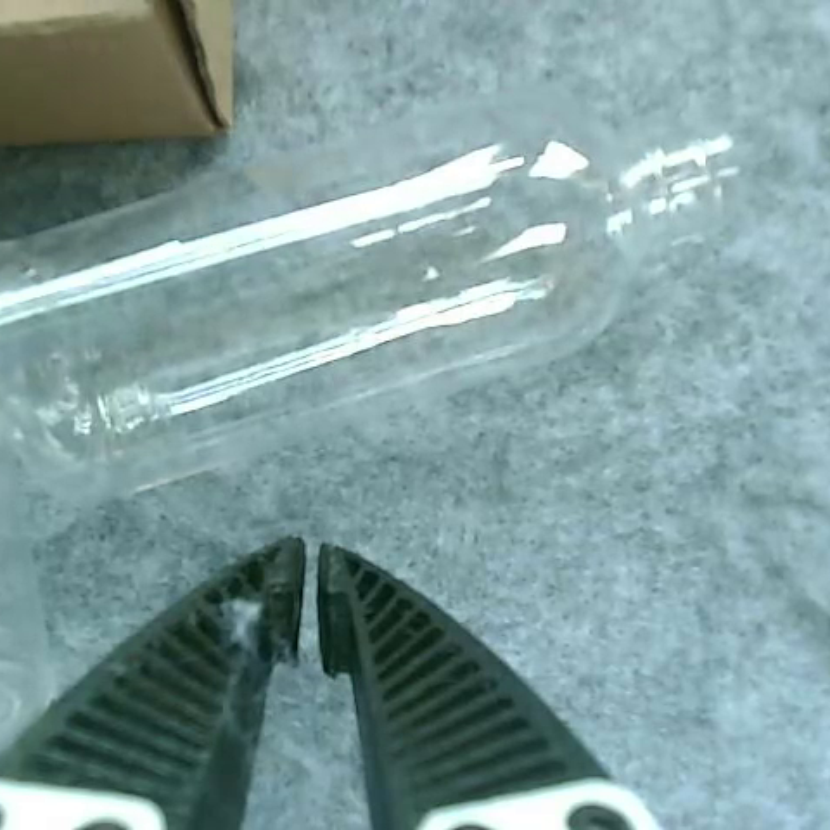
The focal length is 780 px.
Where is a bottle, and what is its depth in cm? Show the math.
Position in the image: (165, 336)
Opposite edges: (324, 152), (402, 396)
Size in pixels = √((402 − 324)² + (396 − 152)²) = 256 px
True size ≈ 4.8 cm
Depth = focal length × true size ÷ size in pixels = 780 × 4.8 ÷ 256 = 14.6 cm
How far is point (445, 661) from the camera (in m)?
0.097
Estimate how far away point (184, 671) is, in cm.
9.5
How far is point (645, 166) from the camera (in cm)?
14.3
